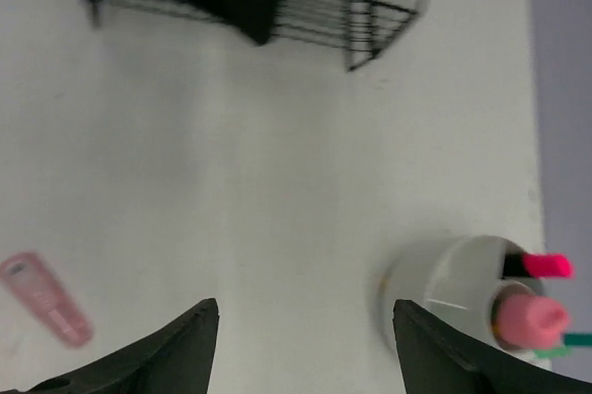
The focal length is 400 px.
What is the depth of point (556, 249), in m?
0.505
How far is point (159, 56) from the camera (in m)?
0.358
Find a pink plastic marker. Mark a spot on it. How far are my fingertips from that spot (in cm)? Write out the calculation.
Where the fingertips would meet: pixel (305, 308), depth: about 14.9 cm
Pink plastic marker: pixel (25, 273), depth: about 30.9 cm
Forward = object depth - fingertip depth = 30.9 - 14.9 = 16.0 cm
Right of the fingertips: about -22.0 cm
Down from the fingertips: about -0.1 cm
Distance = sqrt(forward^2 + right^2 + down^2) = sqrt(16.0^2 + (-22.0)^2 + (-0.1)^2) = 27.2 cm
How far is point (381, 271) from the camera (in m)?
0.429
